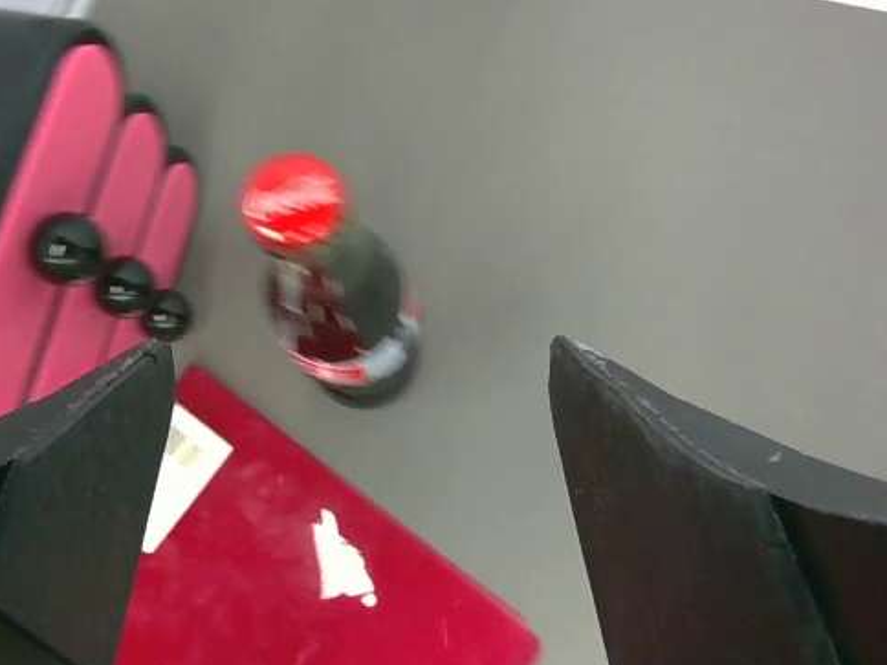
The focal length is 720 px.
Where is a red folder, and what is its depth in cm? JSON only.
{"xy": [284, 592], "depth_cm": 38.0}
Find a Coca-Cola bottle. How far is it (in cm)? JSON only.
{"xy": [341, 303], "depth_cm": 23.4}
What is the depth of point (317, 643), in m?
0.371
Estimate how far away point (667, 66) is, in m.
0.454
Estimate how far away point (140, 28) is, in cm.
50.1
